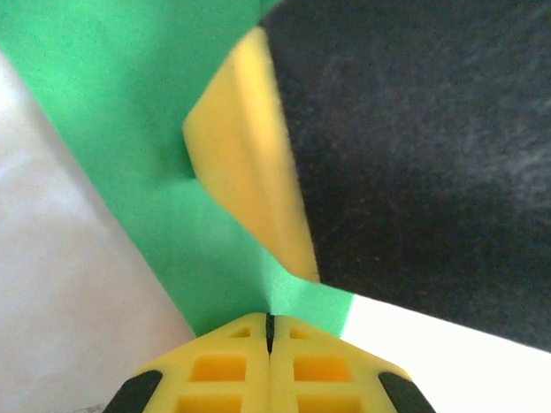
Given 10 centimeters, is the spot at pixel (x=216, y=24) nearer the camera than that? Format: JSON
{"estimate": true}
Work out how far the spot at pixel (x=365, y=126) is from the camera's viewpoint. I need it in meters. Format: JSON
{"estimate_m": 0.040}
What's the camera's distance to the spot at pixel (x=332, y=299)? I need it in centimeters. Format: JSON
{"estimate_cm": 10.4}
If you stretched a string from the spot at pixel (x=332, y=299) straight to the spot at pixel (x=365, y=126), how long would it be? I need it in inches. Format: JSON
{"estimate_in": 2.9}
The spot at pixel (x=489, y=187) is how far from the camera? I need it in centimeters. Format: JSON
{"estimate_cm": 3.7}
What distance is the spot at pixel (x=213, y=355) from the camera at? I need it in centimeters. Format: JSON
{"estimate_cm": 7.0}
